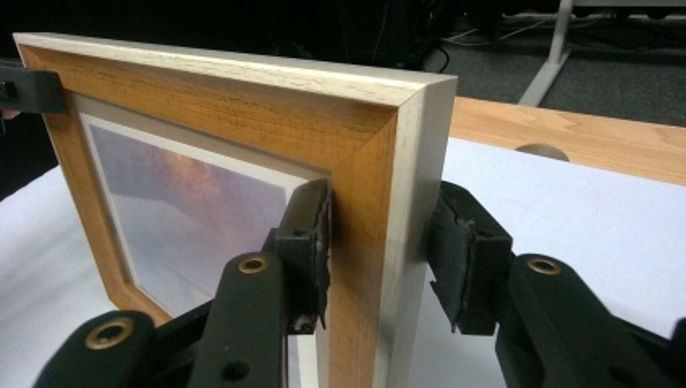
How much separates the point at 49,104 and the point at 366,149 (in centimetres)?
21.2

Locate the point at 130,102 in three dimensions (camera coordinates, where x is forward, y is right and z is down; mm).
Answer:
(163, -99, -42)

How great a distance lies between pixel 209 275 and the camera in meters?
0.184

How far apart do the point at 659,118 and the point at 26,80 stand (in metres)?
1.577

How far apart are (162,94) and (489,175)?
0.855 ft

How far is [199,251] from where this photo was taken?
17.9cm

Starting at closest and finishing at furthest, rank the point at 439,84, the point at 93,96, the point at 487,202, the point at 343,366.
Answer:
the point at 439,84 → the point at 343,366 → the point at 93,96 → the point at 487,202

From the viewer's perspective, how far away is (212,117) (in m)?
0.116

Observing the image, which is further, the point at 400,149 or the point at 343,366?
the point at 343,366

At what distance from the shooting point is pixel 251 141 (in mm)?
105

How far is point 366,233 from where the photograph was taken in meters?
0.086

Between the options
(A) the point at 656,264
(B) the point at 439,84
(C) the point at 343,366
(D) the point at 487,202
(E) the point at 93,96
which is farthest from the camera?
(D) the point at 487,202

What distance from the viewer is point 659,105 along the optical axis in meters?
1.202

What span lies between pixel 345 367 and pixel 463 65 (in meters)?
1.742

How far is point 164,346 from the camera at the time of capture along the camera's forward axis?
0.199ft

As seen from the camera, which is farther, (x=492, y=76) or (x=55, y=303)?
(x=492, y=76)

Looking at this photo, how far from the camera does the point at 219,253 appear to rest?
16.7 cm

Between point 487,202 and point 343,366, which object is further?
point 487,202

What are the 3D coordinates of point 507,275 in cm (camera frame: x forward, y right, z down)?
(7.3, 3.4, 1.7)

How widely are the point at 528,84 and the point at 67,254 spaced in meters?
1.562

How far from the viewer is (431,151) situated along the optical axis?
3.07 inches

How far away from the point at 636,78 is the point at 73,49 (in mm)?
1747

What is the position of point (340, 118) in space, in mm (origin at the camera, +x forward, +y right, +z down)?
(82, 0, -17)
